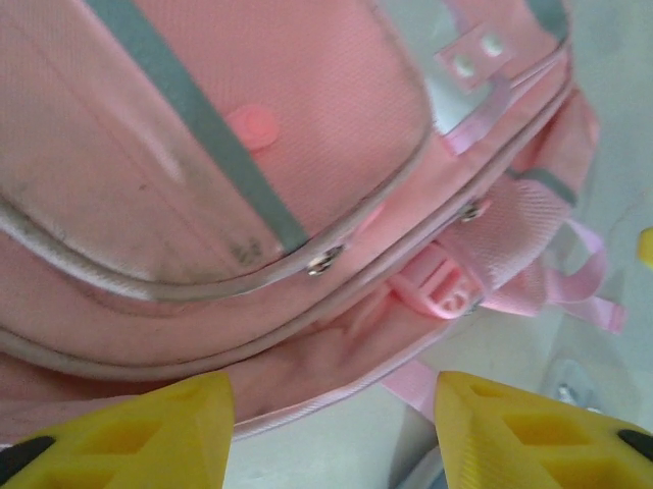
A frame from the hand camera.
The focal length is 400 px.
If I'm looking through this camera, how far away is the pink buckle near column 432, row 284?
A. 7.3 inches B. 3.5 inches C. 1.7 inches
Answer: A.
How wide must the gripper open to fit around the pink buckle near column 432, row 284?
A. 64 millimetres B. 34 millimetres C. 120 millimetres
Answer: B.
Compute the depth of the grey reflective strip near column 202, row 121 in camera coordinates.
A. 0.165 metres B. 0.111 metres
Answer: B.
